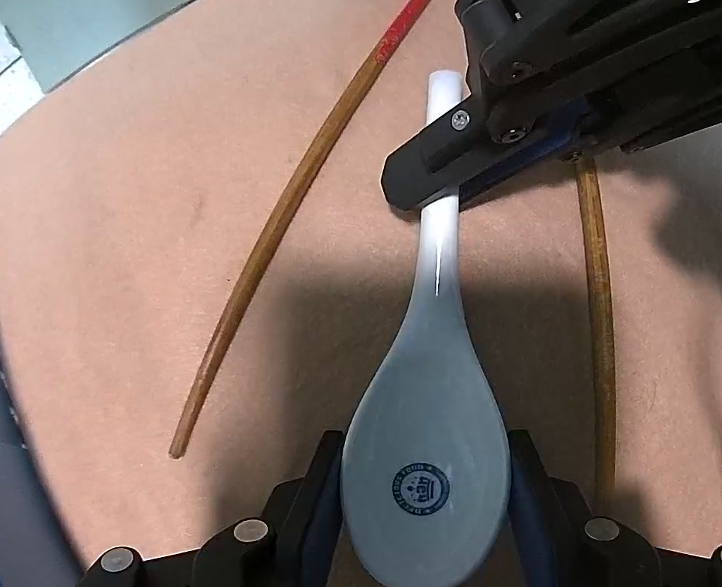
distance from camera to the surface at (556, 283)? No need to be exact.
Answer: The camera is 15 cm from the surface at (556, 283).
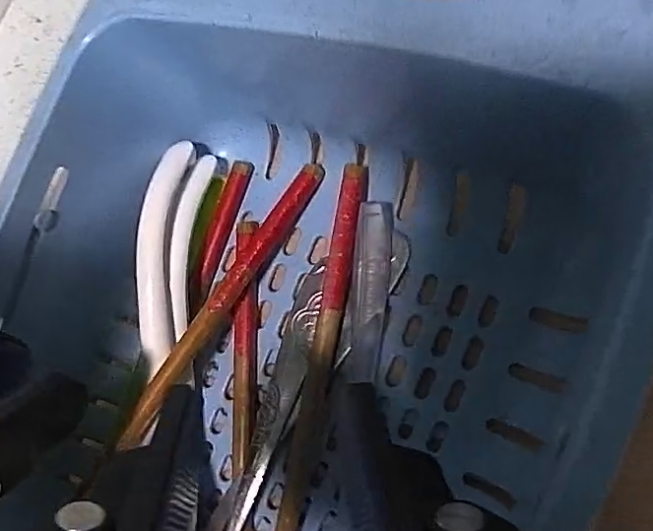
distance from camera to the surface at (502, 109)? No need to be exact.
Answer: The camera is 14 cm from the surface at (502, 109).
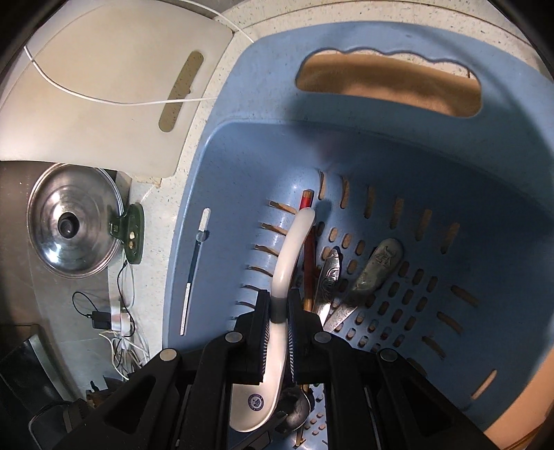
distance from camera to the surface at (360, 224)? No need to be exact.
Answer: The camera is 12 cm from the surface at (360, 224).
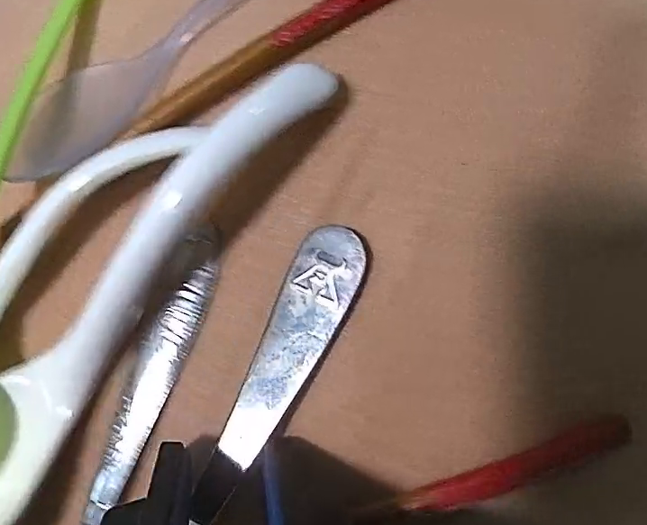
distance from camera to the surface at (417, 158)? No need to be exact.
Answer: The camera is 12 cm from the surface at (417, 158).
